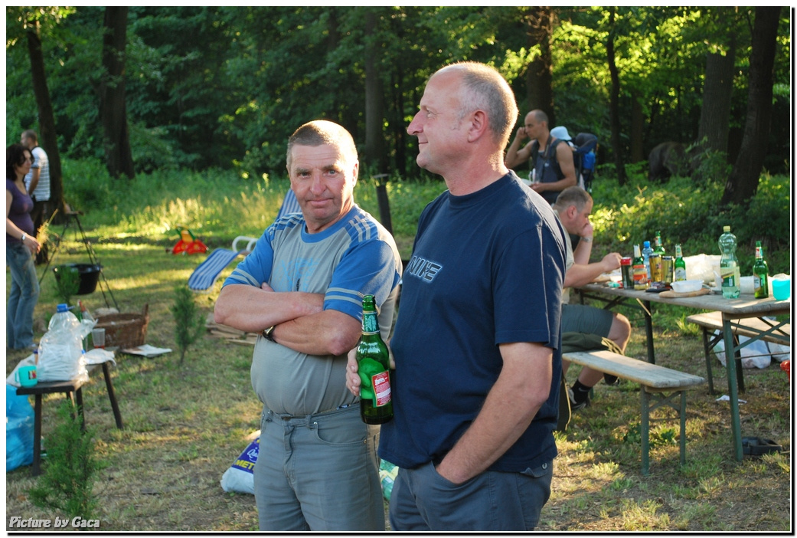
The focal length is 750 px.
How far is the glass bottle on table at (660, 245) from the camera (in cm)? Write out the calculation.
Edge pixels: (655, 231), (661, 256)
Physical size ≈ 19.2 cm
Size in pixels = √((661 - 655)² + (256 - 231)²) = 26 px
Distance from the camera = focal length × physical size / size in pixels = 750 × 19.2 / 26 = 553.8 cm
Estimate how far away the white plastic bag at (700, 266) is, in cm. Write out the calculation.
Edge pixels: (685, 268), (719, 268)
Physical size ≈ 24.5 cm
Size in pixels = 719 - 685 = 34 px
Distance from the camera = focal length × physical size / size in pixels = 750 × 24.5 / 34 = 540.4 cm
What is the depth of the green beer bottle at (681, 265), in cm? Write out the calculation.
Edge pixels: (679, 243), (680, 281)
Physical size ≈ 25.2 cm
Size in pixels = √((680 - 679)² + (281 - 243)²) = 38 px
Distance from the camera = focal length × physical size / size in pixels = 750 × 25.2 / 38 = 497.4 cm
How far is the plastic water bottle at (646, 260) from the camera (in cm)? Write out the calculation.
Edge pixels: (649, 242), (647, 281)
Physical size ≈ 28.9 cm
Size in pixels = √((649 - 647)² + (281 - 242)²) = 39 px
Distance from the camera = focal length × physical size / size in pixels = 750 × 28.9 / 39 = 555.8 cm
